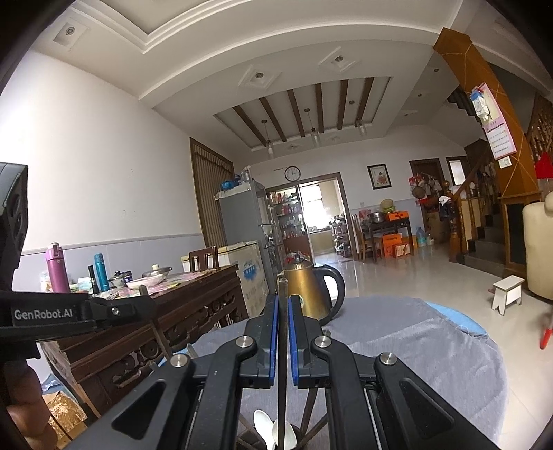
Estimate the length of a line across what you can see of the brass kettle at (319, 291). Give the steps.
Real size ≈ 20.5 cm
Endpoints: (283, 271), (342, 305)
Size in the image = √((342 − 283)² + (305 − 271)²) = 68 px
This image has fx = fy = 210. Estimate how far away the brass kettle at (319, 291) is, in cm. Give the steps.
Distance = focal length × real size / size in the image = 210 × 20.5 / 68 = 63.3 cm
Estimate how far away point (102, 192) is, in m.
1.208
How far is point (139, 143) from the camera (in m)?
1.647
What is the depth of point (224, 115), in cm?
266.7
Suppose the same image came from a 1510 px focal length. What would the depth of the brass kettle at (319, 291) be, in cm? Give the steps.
Distance = focal length × real size / size in the image = 1510 × 20.5 / 68 = 455.2 cm
